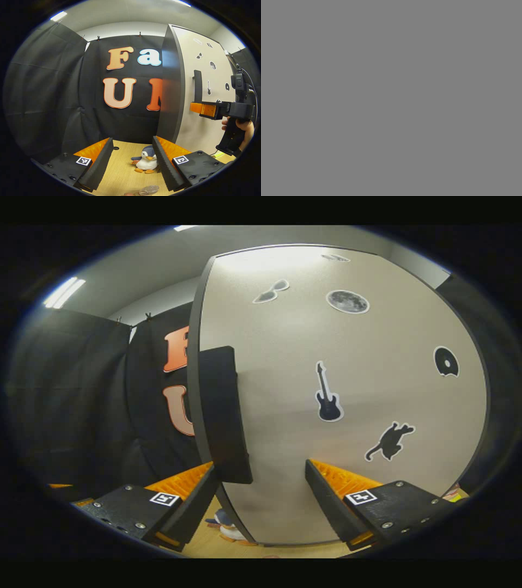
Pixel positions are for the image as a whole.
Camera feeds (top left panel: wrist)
Which has the larger distance to the camera, the handle located at <197, 84> or the penguin plush located at <147, 163>?
Answer: the penguin plush
Which has the larger distance to the camera, pixel <184, 48> or pixel <164, 50>?
Answer: pixel <164, 50>
Which has the larger distance to the camera, pixel <167, 61> or pixel <169, 50>?
Answer: pixel <167, 61>
